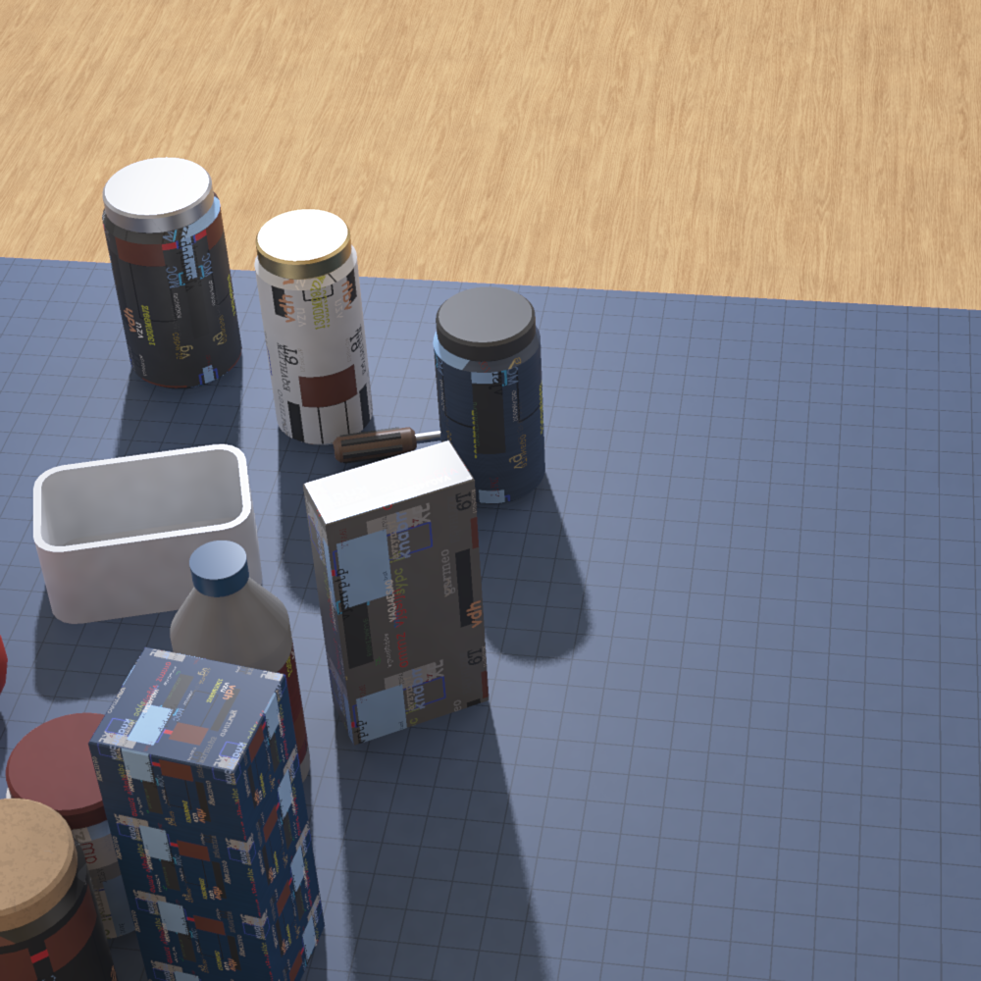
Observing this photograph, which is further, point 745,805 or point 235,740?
point 745,805

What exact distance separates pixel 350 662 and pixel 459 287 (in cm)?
45.7

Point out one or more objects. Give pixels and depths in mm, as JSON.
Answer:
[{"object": "box", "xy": [399, 590], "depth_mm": 1161}]

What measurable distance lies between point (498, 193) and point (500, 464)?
5.339 ft

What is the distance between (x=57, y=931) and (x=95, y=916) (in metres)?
0.037

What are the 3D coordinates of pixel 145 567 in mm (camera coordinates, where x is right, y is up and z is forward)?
(-211, -47, 1289)

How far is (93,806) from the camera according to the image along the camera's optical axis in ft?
3.478

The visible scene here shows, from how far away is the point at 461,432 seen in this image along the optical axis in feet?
4.386

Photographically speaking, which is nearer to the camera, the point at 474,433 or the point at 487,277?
the point at 474,433

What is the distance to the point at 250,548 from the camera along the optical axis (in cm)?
130.2

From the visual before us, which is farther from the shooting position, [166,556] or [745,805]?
[166,556]

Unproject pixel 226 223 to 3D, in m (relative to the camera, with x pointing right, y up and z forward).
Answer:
(-0.363, 0.367, 2.902)

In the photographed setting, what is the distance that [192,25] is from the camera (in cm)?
332.8

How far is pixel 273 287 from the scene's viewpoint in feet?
4.415

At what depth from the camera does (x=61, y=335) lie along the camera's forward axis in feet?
5.052

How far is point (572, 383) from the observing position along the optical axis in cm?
147.0

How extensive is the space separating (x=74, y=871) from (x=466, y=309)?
0.461 meters

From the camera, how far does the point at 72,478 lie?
1.334m
